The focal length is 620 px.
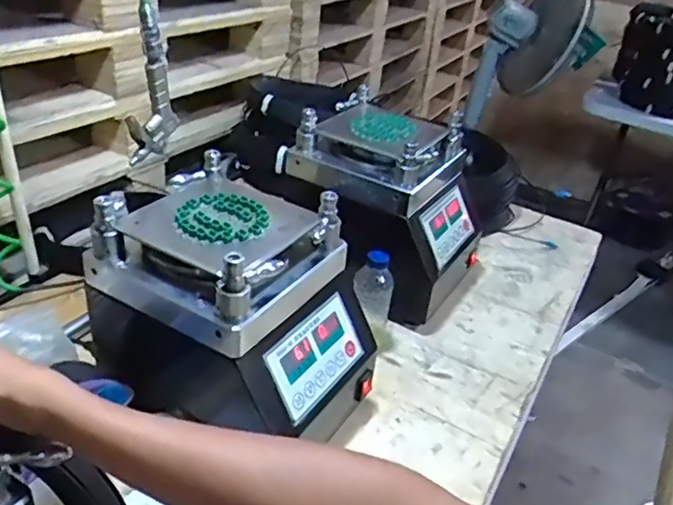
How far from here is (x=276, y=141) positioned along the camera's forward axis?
1490mm

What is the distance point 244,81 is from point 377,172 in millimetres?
740

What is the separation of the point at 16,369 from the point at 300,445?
186mm

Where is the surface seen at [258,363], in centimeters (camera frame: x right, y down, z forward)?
(-8.1, 11.4, 63.6)

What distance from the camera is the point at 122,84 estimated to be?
1181 millimetres

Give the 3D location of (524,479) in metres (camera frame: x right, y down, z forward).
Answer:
(0.558, 0.677, 1.838)

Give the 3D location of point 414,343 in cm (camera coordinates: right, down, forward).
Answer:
(12.5, 14.7, 99.7)

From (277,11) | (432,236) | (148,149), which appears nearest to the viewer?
(148,149)

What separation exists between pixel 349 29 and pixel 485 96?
1.971ft

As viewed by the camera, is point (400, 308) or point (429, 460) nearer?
point (429, 460)

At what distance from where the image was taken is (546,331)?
1068 mm

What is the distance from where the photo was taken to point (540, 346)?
1028 mm

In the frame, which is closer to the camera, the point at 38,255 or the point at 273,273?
the point at 273,273

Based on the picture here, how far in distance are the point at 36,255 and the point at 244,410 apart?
1.834ft

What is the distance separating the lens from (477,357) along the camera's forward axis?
98.5cm

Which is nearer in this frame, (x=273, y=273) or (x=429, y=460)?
(x=273, y=273)

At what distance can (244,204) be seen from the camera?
73.1 centimetres

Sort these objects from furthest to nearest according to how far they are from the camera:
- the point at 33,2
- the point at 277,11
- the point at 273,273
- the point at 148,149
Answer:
the point at 277,11, the point at 33,2, the point at 148,149, the point at 273,273

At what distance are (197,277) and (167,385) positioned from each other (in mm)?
147

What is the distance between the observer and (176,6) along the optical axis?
59.56 inches

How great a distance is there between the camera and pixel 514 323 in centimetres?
110.1

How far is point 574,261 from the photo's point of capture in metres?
1.294

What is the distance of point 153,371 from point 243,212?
0.212 meters
